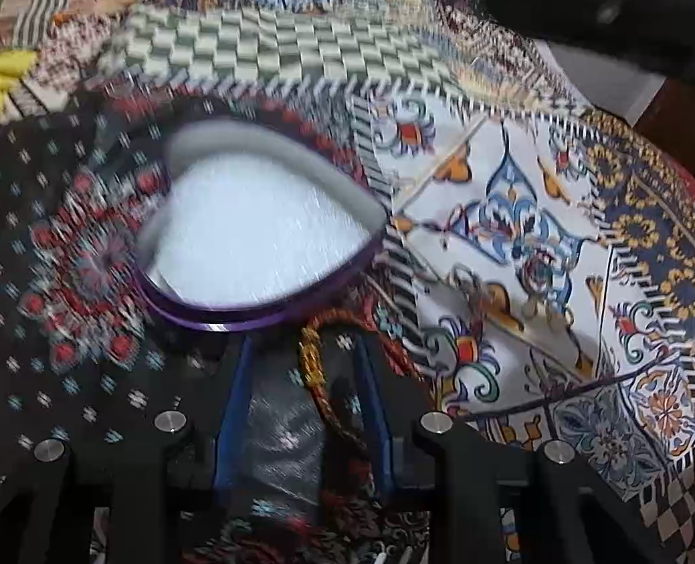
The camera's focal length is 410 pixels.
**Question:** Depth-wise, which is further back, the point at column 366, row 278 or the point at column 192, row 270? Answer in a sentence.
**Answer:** The point at column 366, row 278 is further away.

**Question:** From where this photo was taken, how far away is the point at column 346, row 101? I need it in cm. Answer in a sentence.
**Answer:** That's 24.3 cm.

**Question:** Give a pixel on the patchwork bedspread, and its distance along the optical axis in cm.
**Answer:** column 540, row 225, 25.6 cm

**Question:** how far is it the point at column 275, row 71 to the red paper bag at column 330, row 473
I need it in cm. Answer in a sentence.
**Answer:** This image doesn't seem to have a red paper bag in it.

